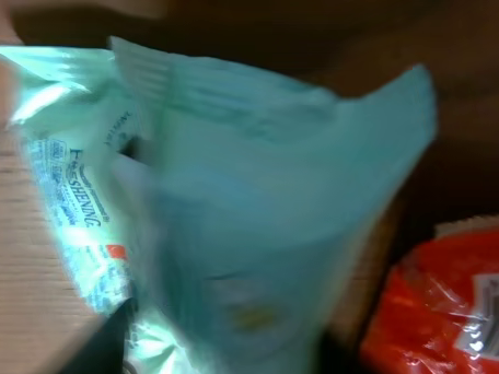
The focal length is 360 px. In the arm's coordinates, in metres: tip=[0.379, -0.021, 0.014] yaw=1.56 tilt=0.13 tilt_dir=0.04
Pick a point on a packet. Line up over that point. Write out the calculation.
Packet: at (281, 160)
Where the gripper would land: (198, 325)
Error right in the picture: about 0.021 m
Error up in the picture: about 0.040 m
Picture right, in the arm's axes = (cos(yaw), sin(yaw)) = (cos(1.56), sin(1.56)) = (0.011, 1.000)
Picture up, in the arm's axes = (-sin(yaw), cos(yaw)) = (-1.000, 0.011)
Move = error right * picture right + error up * picture up = 0.021 * (0.011, 1.000) + 0.040 * (-1.000, 0.011) = (-0.040, 0.021) m
Goal = tip + move = (0.379, -0.021) + (-0.040, 0.021) = (0.339, 0.000) m
Distance to move = sqrt((-0.040)^2 + 0.021^2) = 0.045 m
Already lined up (within 0.02 m)? 0.045 >= 0.02, so no
